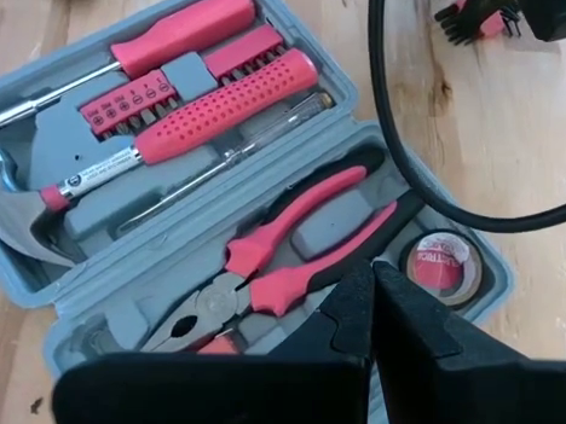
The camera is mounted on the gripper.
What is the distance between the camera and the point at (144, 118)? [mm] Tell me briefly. Close to 228 millimeters.
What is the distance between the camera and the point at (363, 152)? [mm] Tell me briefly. Close to 224 millimeters.
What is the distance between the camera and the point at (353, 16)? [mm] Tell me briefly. Close to 277 millimeters.
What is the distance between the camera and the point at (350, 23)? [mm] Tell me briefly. Close to 274 millimeters.
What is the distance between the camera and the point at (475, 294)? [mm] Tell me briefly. Close to 193 millimeters.
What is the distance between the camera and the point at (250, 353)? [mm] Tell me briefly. Close to 195 millimeters.
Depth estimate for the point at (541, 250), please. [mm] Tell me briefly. About 222 millimeters.
